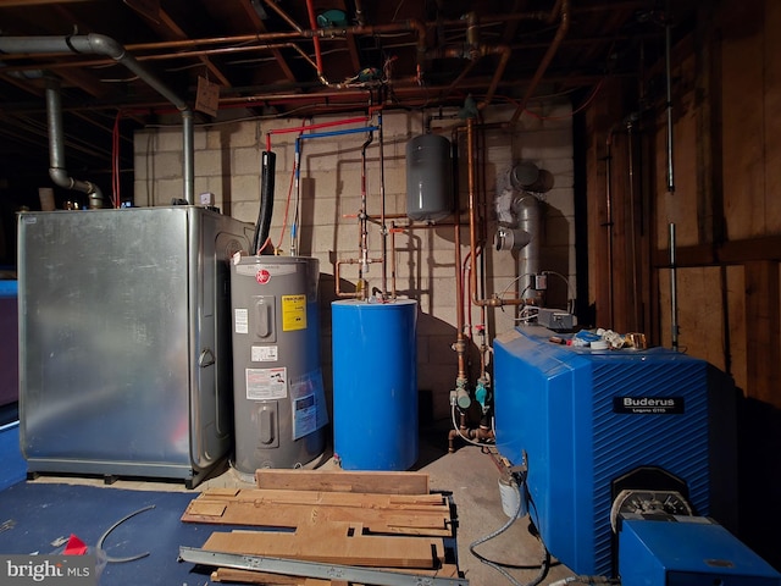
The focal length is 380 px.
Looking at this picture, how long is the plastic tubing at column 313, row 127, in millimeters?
about 597 mm
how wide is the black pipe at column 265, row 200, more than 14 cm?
no
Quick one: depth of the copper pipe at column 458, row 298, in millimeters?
about 2127 mm
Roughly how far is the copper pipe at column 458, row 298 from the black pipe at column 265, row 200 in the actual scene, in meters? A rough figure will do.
about 1.16 m
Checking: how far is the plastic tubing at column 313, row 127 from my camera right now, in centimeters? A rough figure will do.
about 222 cm
